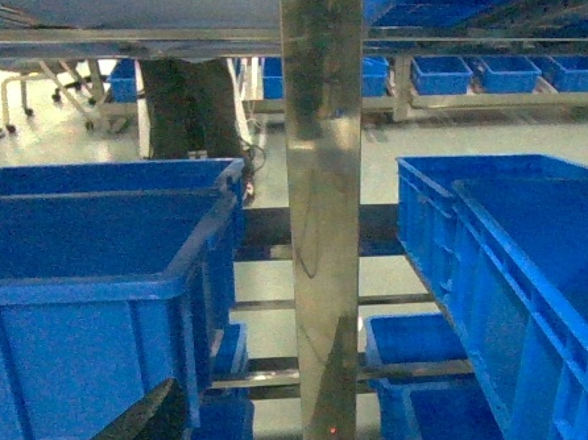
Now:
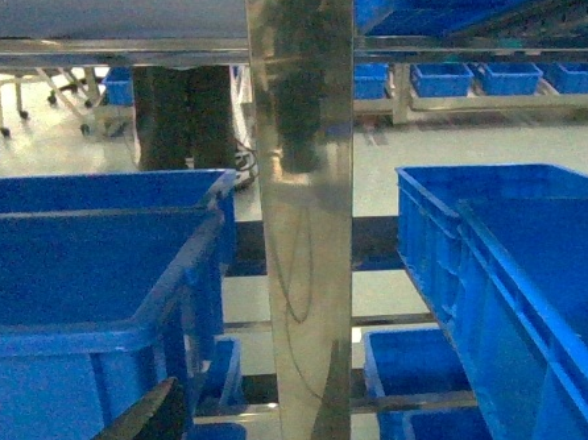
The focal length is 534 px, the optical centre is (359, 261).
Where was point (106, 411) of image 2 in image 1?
[140, 354]
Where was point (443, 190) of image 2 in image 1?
[440, 176]
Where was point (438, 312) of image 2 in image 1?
[435, 290]
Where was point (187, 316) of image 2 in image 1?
[207, 284]
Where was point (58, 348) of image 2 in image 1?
[101, 295]
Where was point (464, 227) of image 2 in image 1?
[459, 205]
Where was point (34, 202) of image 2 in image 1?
[53, 188]
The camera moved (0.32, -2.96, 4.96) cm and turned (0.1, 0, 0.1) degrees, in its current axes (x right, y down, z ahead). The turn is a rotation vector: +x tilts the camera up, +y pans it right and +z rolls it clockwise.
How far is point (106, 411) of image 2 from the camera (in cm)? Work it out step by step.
Match in image 1: (140, 354)
Lens distortion: small
Corrected for the turn = (140, 354) rotated by (-0.1, 0, -0.1) degrees = (140, 355)
Shift in y = 355 - 411 = -56 px
Pixels from centre = 355 - 261 = 94 px
Depth = (focal length * move down - pixels from centre * move ahead) / shift = (534 * (-2.96) - 94 * 4.96) / (-56) = (-1580.64 - 466.24) / (-56) = -2046.88 / (-56) = 36.6 cm
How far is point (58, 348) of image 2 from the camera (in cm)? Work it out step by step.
Match in image 1: (101, 295)
Lens distortion: small
Corrected for the turn = (101, 295) rotated by (-0.1, 0, -0.1) degrees = (101, 296)
Shift in y = 296 - 348 = -52 px
Pixels from centre = 296 - 261 = 35 px
Depth = (focal length * move down - pixels from centre * move ahead) / shift = (534 * (-2.96) - 35 * 4.96) / (-52) = (-1580.64 - 173.6) / (-52) = -1754.24 / (-52) = 33.7 cm
